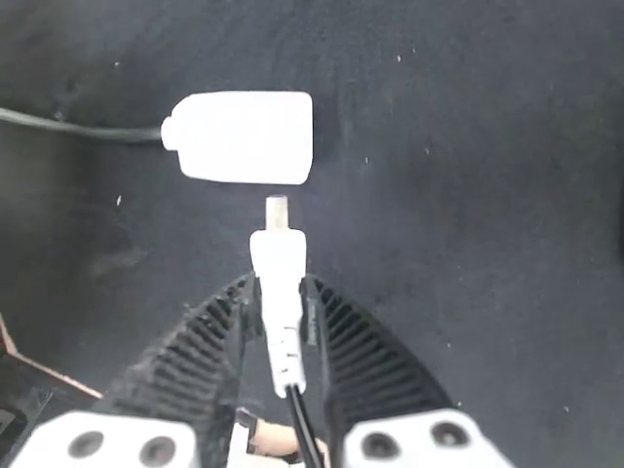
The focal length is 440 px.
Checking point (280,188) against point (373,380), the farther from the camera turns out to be point (280,188).
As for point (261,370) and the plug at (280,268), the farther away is point (261,370).
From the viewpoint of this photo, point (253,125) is 5.8 inches away.
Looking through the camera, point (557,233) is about 7.3 inches away.
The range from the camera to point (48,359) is 9.7 inches.
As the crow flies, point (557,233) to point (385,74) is 3.9 inches.
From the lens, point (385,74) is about 6.2 inches away.
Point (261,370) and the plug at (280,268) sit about 5.0 inches from each other.
